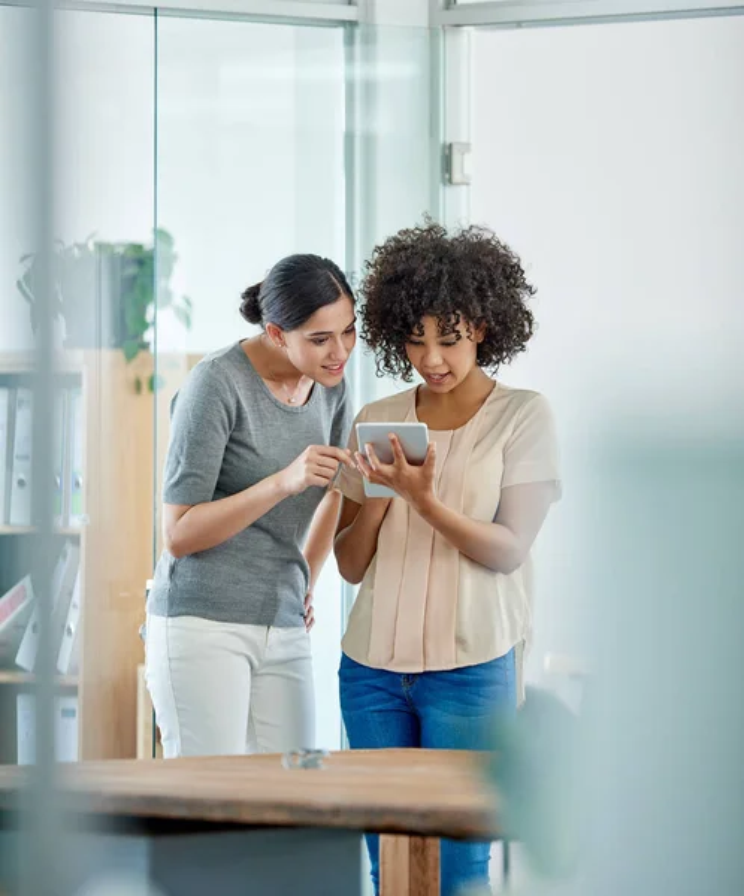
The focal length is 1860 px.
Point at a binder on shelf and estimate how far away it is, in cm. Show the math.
Pixel: (75, 457)
Endpoints: (75, 389), (76, 524)
Apparent span = √((76 - 75)² + (524 - 389)²) = 135 px
True span ≈ 33.4 cm
Depth = focal length × true span / apparent span = 1860 × 33.4 / 135 = 460.2 cm
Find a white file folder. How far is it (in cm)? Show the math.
Pixel: (21, 460)
Endpoints: (20, 524), (24, 389)
Apparent span = √((24 - 20)² + (524 - 389)²) = 135 px
True span ≈ 29.7 cm
Depth = focal length × true span / apparent span = 1860 × 29.7 / 135 = 409.2 cm
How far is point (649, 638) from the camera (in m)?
4.364
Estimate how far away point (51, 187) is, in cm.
393.4
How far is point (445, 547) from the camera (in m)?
7.068
